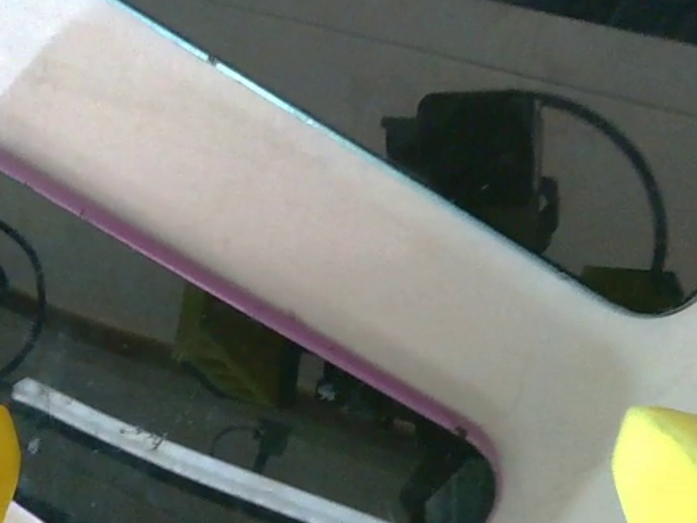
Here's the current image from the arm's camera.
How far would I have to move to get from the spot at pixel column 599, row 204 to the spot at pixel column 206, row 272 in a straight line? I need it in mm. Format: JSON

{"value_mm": 81}

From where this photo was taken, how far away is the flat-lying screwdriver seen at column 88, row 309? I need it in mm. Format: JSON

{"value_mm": null}

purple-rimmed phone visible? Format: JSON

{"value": true}

